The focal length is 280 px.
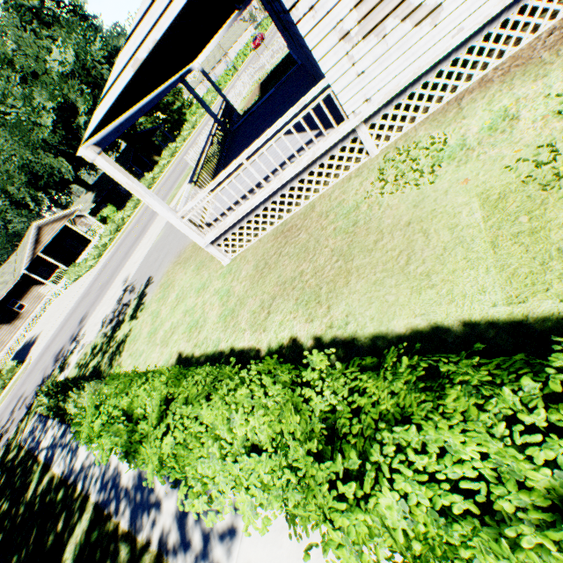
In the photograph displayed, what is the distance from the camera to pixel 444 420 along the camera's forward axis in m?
1.50

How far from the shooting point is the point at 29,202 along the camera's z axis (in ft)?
172

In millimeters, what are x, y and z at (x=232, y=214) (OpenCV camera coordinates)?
(-1330, -1833, 7668)

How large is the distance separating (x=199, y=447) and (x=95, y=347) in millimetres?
12723

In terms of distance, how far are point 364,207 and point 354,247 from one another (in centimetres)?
108

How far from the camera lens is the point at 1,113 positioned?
105 ft

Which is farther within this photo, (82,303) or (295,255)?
(82,303)

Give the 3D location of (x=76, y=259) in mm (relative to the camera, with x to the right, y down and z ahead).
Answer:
(-28313, -3105, 38969)

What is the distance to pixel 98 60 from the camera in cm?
3088

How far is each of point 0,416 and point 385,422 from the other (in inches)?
1020

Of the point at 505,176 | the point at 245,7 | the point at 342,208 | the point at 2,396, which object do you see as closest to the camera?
the point at 505,176

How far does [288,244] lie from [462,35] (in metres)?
5.15

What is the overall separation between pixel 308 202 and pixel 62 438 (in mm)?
10832

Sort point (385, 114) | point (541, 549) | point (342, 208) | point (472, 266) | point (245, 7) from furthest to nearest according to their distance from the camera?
point (245, 7), point (385, 114), point (342, 208), point (472, 266), point (541, 549)

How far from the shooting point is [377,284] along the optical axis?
4.54 m

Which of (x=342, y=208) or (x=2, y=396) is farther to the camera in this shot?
(x=2, y=396)

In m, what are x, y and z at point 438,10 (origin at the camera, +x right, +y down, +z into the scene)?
(2.80, -4.84, 5.02)

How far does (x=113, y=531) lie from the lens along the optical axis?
5148mm

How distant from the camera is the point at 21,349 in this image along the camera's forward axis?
1211 inches

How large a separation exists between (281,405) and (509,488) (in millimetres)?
1531

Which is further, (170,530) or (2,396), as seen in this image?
(2,396)

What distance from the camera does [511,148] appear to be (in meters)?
4.34

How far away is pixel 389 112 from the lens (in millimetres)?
6176
